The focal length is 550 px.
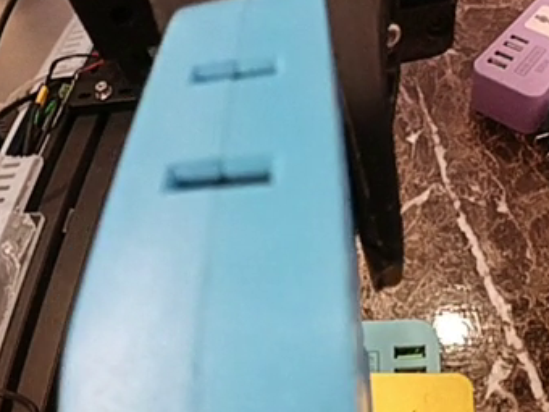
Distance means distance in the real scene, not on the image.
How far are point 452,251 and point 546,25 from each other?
174 mm

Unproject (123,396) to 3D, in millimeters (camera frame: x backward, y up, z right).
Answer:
(-28, -10, -8)

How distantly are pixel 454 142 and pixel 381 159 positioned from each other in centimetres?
25.7

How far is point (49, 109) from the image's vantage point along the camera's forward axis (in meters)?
0.409

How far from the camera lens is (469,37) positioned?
0.375 meters

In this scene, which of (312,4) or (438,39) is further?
(438,39)

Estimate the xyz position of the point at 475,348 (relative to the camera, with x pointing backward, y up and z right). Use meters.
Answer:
(-0.241, -0.067, 0.093)

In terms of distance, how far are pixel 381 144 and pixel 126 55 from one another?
0.273ft

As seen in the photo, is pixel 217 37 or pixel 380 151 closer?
pixel 217 37

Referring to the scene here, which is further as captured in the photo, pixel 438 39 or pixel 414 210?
pixel 414 210

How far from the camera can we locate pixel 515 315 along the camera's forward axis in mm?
245

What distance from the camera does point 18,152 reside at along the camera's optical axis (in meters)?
0.390

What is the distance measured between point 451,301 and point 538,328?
45 mm

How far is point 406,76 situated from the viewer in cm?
35.9

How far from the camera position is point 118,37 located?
130 mm

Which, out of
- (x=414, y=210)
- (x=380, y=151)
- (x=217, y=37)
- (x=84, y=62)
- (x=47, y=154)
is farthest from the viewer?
(x=84, y=62)

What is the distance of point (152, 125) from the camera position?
4.1 centimetres

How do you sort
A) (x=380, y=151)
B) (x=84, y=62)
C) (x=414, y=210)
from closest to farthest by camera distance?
(x=380, y=151)
(x=414, y=210)
(x=84, y=62)

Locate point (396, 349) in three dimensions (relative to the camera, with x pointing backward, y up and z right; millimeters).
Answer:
(-218, -59, 50)

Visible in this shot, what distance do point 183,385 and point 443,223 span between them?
0.274 m

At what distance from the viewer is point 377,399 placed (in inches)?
5.85

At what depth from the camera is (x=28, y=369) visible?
275 millimetres

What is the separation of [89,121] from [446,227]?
262 mm
